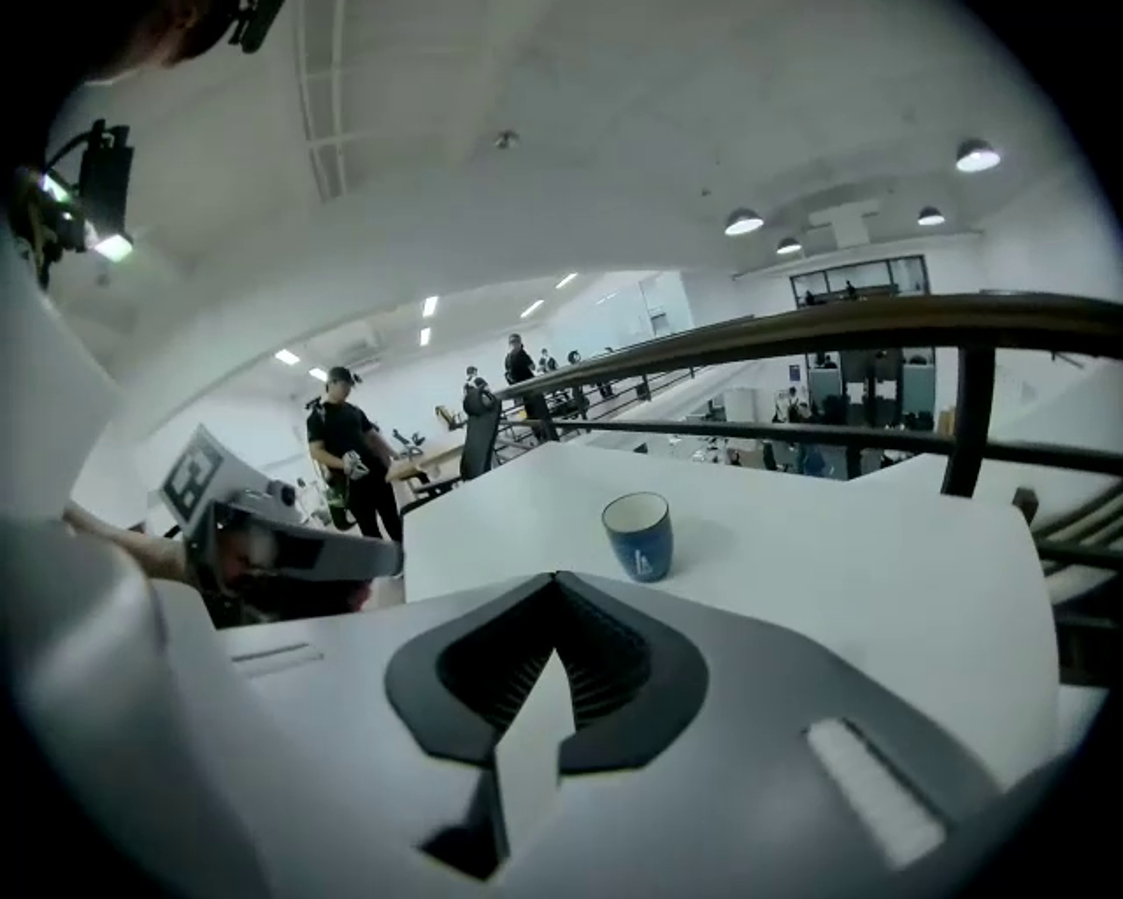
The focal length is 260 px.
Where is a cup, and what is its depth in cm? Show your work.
Location: (639, 532)
Opposite edges: (610, 543), (673, 532)
Apparent size = sqrt((673 - 610)^2 + (543 - 532)^2) = 64 px
True size: about 7.0 cm
Distance = focal length * true size / apparent size = 260 * 7.0 / 64 = 28.4 cm
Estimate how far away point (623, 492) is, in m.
0.50
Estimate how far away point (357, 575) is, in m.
0.13
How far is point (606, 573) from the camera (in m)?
0.33
